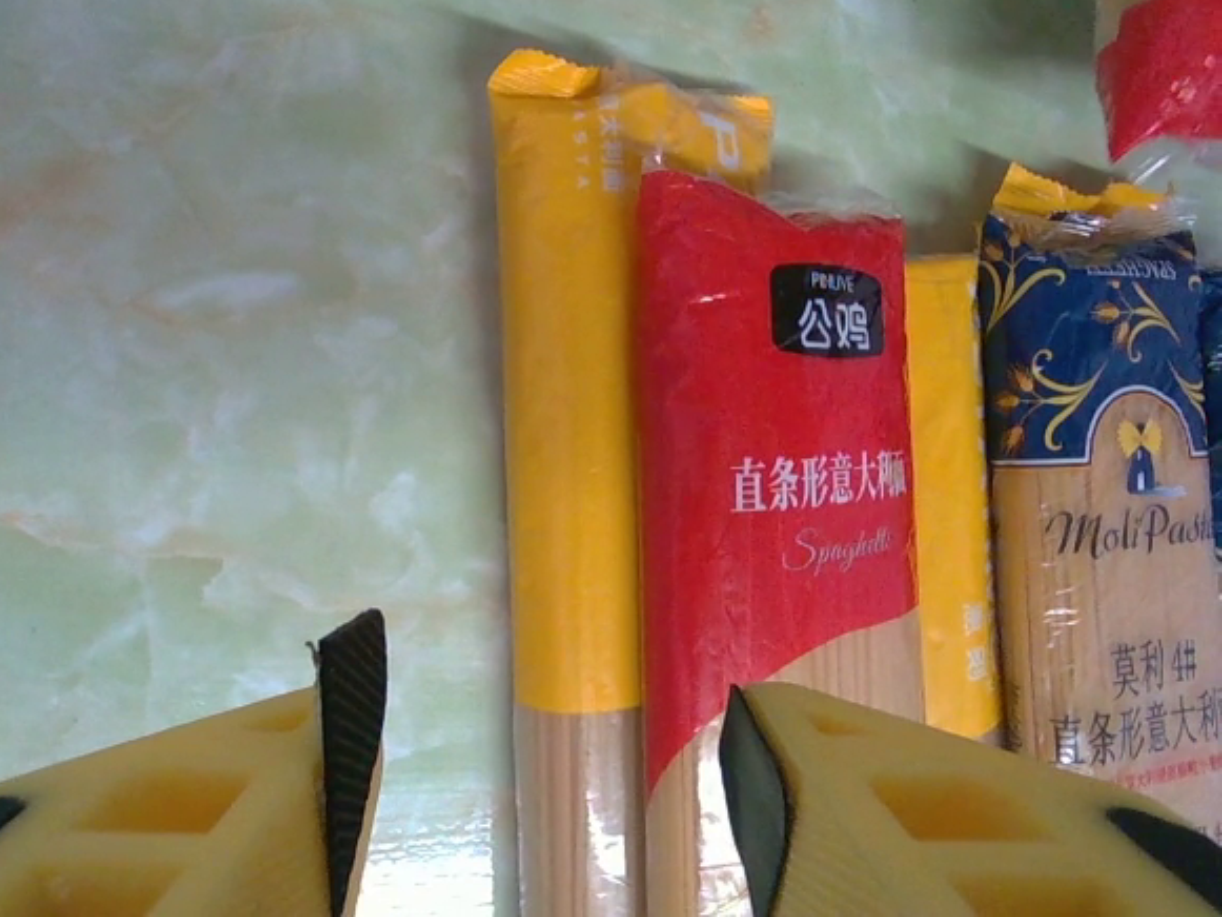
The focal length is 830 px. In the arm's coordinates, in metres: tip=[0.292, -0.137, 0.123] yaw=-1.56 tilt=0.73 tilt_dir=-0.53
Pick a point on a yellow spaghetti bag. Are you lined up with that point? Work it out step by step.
Yellow spaghetti bag: at (575, 127)
Going straight down, the gripper lands at: (365, 576)
Gap right in the image ≈ 0.039 m
Gap up in the image ≈ 0.106 m
Image right, in the arm's axes = (cos(yaw), sin(yaw)) = (cos(-1.56), sin(-1.56)) = (0.011, -1.000)
Image up, in the arm's axes = (-sin(yaw), cos(yaw)) = (1.000, 0.011)
Move = gap right × image right + gap up × image up = 0.039 × (0.011, -1.000) + 0.106 × (1.000, 0.011) = (0.106, -0.038) m
Goal = tip + move = (0.292, -0.137) + (0.106, -0.038) = (0.398, -0.175) m
Distance to move = √(0.106² + (-0.038)²) = 0.113 m
Lined up (within 0.02 m)? 0.113 ≥ 0.02, so no
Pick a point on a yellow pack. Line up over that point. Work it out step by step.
Yellow pack: at (949, 465)
Going straight down, the gripper lands at: (365, 576)
Gap right in the image ≈ 0.156 m
Gap up in the image ≈ 0.029 m
Image right, in the arm's axes = (cos(yaw), sin(yaw)) = (cos(-1.56), sin(-1.56)) = (0.011, -1.000)
Image up, in the arm's axes = (-sin(yaw), cos(yaw)) = (1.000, 0.011)
Move = gap right × image right + gap up × image up = 0.156 × (0.011, -1.000) + 0.029 × (1.000, 0.011) = (0.031, -0.156) m
Goal = tip + move = (0.292, -0.137) + (0.031, -0.156) = (0.323, -0.293) m
Distance to move = √(0.031² + (-0.156)²) = 0.159 m
Already lined up (within 0.02 m)? 0.159 ≥ 0.02, so no
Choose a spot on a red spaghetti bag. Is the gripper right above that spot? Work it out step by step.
Red spaghetti bag: at (770, 312)
Going straight down, the gripper lands at: (365, 576)
Gap right in the image ≈ 0.076 m
Gap up in the image ≈ 0.060 m
Image right, in the arm's axes = (cos(yaw), sin(yaw)) = (cos(-1.56), sin(-1.56)) = (0.011, -1.000)
Image up, in the arm's axes = (-sin(yaw), cos(yaw)) = (1.000, 0.011)
Move = gap right × image right + gap up × image up = 0.076 × (0.011, -1.000) + 0.060 × (1.000, 0.011) = (0.061, -0.075) m
Goal = tip + move = (0.292, -0.137) + (0.061, -0.075) = (0.353, -0.212) m
Distance to move = √(0.061² + (-0.075)²) = 0.097 m
Lined up (within 0.02 m)? 0.097 ≥ 0.02, so no
